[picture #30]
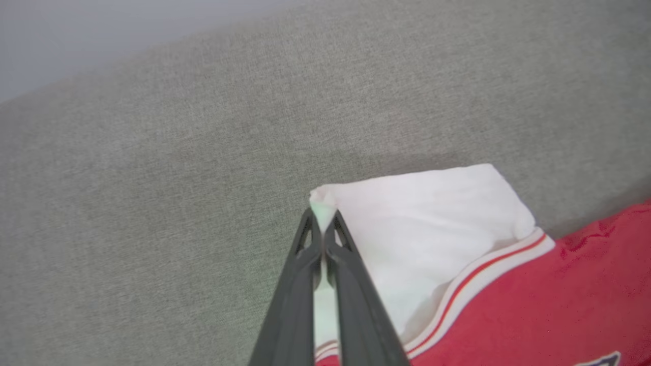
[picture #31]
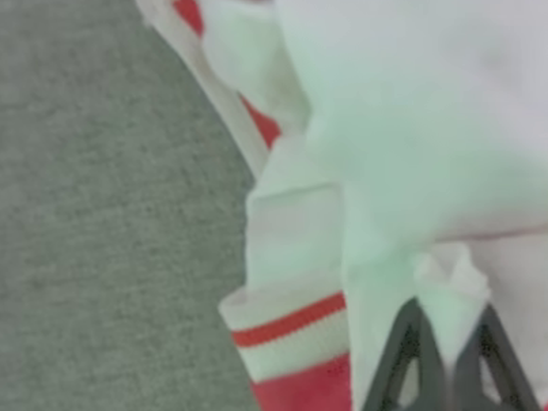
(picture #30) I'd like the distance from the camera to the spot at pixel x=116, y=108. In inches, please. Roughly 7.0in
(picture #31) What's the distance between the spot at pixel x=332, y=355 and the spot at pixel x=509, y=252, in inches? Roughly 1.4in
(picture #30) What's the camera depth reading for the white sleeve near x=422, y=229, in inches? Roughly 5.7in
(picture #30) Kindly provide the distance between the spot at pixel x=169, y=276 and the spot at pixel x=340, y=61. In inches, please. Roughly 7.3in
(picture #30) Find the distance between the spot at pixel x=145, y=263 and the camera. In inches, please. Roughly 6.5in
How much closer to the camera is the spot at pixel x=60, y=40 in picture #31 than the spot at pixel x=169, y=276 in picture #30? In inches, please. 1.6in
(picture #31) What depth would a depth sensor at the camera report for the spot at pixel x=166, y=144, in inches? Roughly 4.8in
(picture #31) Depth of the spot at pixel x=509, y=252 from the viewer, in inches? Roughly 4.0in
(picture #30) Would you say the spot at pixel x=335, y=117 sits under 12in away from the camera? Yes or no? Yes
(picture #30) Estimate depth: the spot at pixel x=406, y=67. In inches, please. Roughly 6.8in
